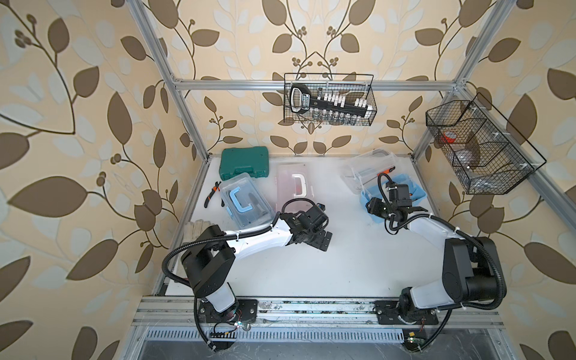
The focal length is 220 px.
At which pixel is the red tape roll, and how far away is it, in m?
(448, 136), 0.819 m
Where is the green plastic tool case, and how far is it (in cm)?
(253, 160), 117.7 cm
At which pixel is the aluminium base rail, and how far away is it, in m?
(169, 320), 0.733 m
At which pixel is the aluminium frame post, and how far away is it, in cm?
(162, 59), 85.2 cm
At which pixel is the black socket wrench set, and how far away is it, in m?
(326, 107), 0.861 m
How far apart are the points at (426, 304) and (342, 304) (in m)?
0.280
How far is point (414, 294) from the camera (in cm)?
64.4
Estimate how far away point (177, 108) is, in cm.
100.3
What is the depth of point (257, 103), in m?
1.021
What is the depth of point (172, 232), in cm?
98.0
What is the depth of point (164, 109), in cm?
91.4
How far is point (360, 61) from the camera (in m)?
0.872
